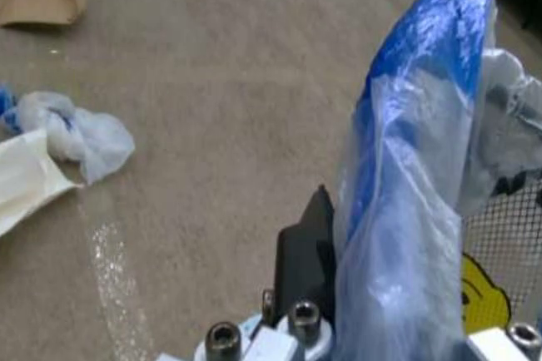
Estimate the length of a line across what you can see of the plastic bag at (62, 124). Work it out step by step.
Physical size ≈ 18.0 cm
Edge pixels: (2, 84), (122, 164)
Size in pixels = √((122 - 2)² + (164 - 84)²) = 144 px
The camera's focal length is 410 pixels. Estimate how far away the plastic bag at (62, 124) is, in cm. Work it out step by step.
Distance from the camera = focal length × physical size / size in pixels = 410 × 18.0 / 144 = 51.2 cm
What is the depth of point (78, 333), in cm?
41.9
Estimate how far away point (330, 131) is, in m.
0.821
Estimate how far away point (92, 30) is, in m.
0.711
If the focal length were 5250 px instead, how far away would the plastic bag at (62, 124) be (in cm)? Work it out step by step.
Distance from the camera = focal length × physical size / size in pixels = 5250 × 18.0 / 144 = 656.2 cm
